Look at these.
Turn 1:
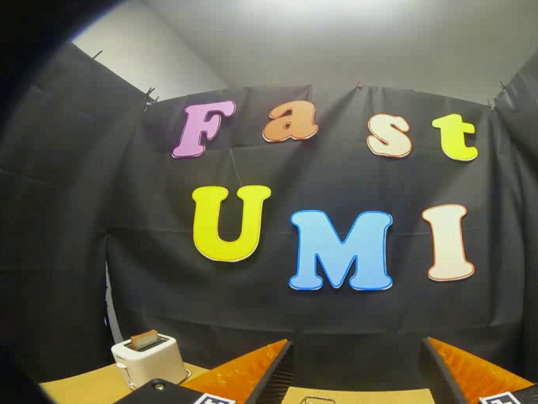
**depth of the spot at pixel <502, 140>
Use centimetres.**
72.9

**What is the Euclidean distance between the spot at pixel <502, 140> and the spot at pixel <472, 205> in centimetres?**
42.1

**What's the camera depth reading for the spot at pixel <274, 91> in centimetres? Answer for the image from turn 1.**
114.5

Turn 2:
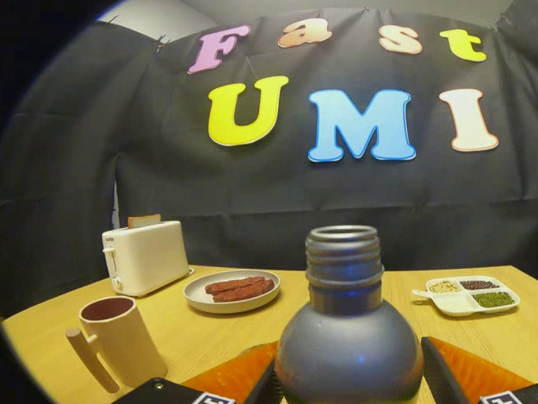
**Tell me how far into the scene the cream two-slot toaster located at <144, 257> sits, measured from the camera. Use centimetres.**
54.8

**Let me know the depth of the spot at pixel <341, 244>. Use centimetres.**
9.4

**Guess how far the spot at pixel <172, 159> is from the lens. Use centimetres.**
97.4

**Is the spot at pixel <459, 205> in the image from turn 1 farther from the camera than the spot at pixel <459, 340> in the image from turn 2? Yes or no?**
Yes

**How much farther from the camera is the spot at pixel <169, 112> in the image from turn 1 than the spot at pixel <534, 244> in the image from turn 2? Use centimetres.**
86.4

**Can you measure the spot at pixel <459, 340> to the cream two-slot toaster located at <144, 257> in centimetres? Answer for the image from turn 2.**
63.4

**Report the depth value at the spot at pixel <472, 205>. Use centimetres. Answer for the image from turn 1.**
69.2

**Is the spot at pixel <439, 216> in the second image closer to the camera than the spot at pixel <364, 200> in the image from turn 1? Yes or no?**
Yes

